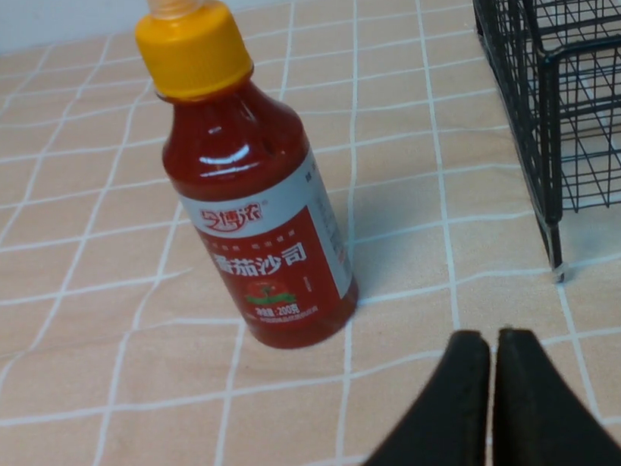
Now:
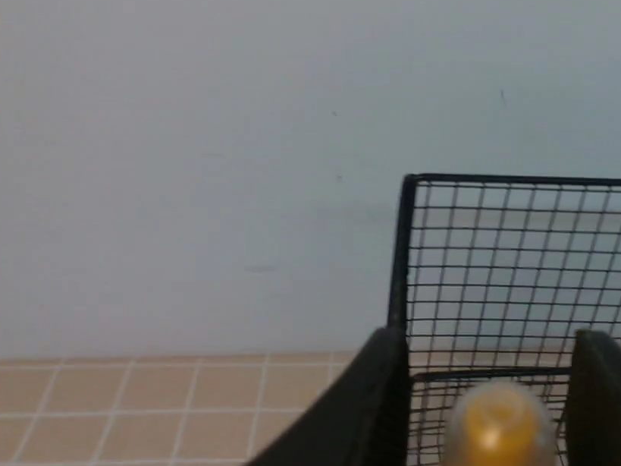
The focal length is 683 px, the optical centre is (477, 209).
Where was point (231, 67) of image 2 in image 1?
out of view
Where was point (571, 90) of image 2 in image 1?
out of view
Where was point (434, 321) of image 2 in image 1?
out of view
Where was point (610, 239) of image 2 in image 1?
out of view
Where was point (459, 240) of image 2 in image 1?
out of view
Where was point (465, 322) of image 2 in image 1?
out of view
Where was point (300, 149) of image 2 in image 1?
out of view
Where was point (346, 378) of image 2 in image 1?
on the gripper
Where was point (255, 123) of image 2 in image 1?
out of view
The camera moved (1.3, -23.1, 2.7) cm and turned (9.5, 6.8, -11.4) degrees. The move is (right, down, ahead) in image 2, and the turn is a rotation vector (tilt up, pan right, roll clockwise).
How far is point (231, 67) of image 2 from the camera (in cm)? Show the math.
Match in image 1: out of view, so can't triangulate
Estimated depth ≈ 40.7 cm
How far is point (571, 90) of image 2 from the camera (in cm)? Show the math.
Match in image 1: out of view, so can't triangulate
Estimated depth ≈ 45.1 cm
